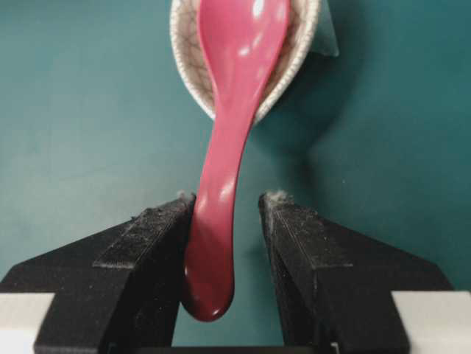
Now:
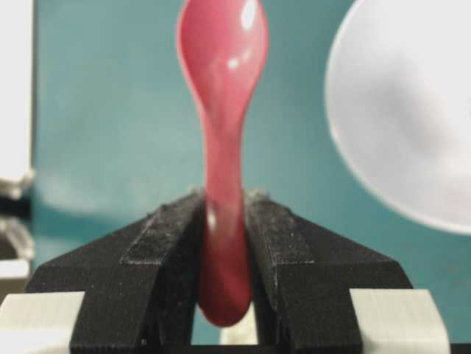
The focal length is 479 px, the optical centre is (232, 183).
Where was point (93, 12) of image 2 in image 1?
out of view
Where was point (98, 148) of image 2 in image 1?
out of view
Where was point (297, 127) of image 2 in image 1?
out of view
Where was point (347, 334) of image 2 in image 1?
on the gripper
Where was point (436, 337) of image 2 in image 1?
on the gripper
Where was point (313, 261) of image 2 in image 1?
on the gripper
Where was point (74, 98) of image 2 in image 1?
out of view
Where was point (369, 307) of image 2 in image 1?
on the gripper
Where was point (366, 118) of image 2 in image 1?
out of view
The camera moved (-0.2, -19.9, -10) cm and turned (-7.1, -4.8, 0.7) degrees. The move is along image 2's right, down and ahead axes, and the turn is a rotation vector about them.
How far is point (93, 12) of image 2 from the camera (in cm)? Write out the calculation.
In image 1: out of view, so can't triangulate
Depth ≈ 42.2 cm
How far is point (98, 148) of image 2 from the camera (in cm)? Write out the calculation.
In image 1: out of view, so can't triangulate
Depth ≈ 39.4 cm
